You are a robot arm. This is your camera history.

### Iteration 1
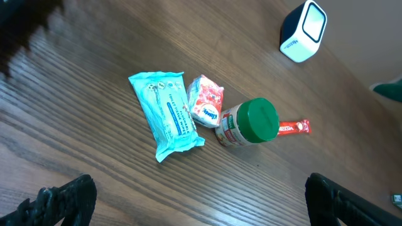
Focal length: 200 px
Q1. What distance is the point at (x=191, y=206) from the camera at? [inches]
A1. 11.6 inches.


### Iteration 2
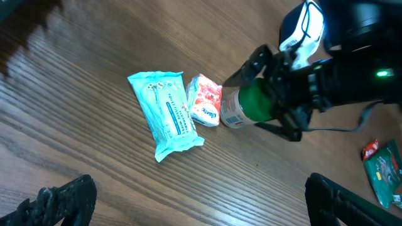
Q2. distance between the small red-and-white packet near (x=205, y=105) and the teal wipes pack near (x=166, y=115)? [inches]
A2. 2.7 inches.

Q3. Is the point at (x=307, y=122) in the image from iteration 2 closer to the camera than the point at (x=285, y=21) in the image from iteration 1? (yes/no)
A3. Yes.

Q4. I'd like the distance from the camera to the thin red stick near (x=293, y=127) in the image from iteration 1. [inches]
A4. 18.1 inches.

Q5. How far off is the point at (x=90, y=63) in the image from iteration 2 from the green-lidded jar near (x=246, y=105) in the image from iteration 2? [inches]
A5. 8.9 inches.

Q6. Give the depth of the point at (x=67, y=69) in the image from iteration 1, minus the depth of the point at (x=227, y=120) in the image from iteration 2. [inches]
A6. -3.4 inches.

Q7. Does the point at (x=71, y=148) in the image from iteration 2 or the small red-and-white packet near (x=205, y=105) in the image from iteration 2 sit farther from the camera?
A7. The small red-and-white packet near (x=205, y=105) in the image from iteration 2.

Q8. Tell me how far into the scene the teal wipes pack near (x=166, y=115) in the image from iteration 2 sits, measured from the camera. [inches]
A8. 10.7 inches.

